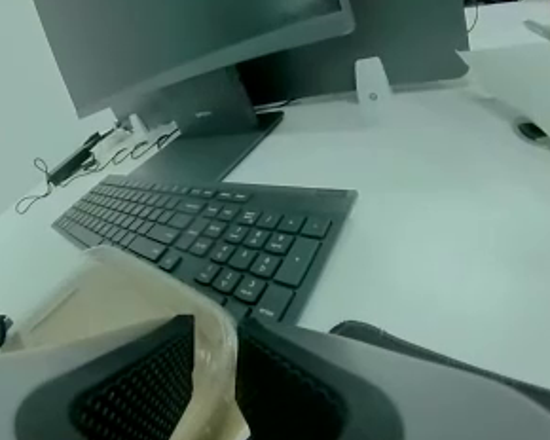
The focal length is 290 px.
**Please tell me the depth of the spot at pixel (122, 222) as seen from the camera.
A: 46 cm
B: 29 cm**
B

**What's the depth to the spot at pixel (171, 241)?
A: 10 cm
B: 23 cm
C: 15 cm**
B

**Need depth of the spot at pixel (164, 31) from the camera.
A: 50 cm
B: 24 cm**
B

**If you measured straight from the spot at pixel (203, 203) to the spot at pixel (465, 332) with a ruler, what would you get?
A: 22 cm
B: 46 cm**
A

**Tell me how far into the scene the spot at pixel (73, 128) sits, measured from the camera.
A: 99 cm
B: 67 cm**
A

